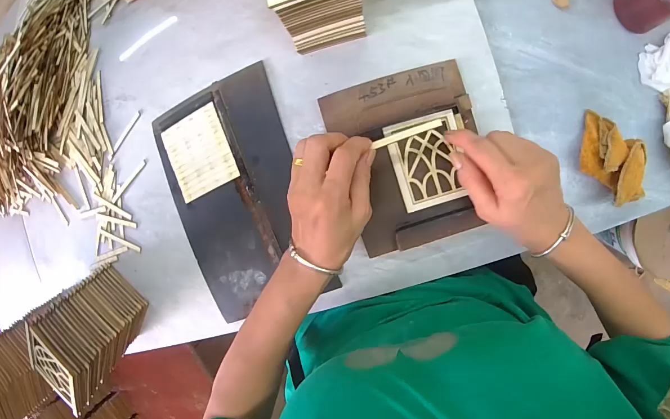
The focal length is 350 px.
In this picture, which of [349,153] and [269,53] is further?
[269,53]

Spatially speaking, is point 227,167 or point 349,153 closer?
point 349,153

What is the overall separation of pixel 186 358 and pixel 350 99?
0.705 metres

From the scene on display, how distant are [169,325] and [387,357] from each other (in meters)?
0.345

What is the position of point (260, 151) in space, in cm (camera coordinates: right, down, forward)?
(-8.2, -6.2, 36.4)

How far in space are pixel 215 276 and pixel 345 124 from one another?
23.3 cm

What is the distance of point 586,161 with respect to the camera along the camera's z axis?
29.7 centimetres

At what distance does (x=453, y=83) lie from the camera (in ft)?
1.025

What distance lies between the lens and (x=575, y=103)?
1.010ft

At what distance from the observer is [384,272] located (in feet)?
1.209

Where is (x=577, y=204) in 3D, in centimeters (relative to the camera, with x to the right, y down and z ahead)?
(27.3, -1.0, 32.3)

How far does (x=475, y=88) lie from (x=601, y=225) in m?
0.224

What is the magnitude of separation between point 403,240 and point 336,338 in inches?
5.21

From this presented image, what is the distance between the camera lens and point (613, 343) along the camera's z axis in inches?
8.61

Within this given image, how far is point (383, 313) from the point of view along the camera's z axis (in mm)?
349

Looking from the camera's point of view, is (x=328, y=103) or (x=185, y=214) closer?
(x=328, y=103)

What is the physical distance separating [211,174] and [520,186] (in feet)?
1.031

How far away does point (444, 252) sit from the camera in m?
0.356

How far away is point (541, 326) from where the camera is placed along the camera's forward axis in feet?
0.746

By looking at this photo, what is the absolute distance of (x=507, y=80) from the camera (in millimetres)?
319

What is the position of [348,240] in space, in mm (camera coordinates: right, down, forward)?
(11, 26, 293)
